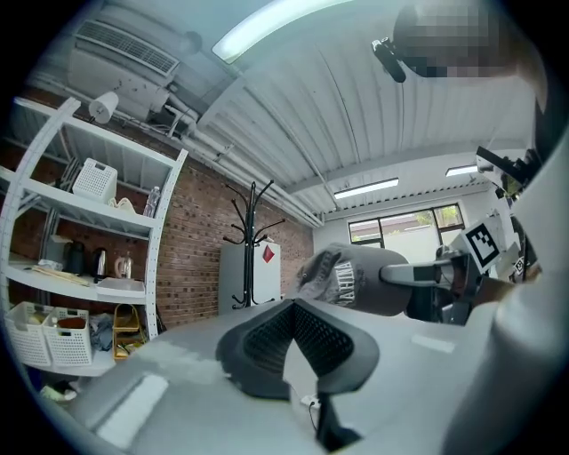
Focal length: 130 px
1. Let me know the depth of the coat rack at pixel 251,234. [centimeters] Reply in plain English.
Approximately 71 cm.
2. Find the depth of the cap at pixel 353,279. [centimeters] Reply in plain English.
Roughly 18 cm from the viewpoint.
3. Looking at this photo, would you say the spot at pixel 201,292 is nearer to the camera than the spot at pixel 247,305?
No
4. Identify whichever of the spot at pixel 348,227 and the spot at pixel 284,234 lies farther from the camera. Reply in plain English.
The spot at pixel 348,227 is the farther one.
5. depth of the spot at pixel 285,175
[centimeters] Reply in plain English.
Roughly 243 cm from the viewpoint.
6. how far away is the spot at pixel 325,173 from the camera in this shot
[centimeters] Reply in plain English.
Roughly 230 cm.
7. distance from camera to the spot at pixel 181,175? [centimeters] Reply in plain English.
The spot at pixel 181,175 sits about 128 cm away.
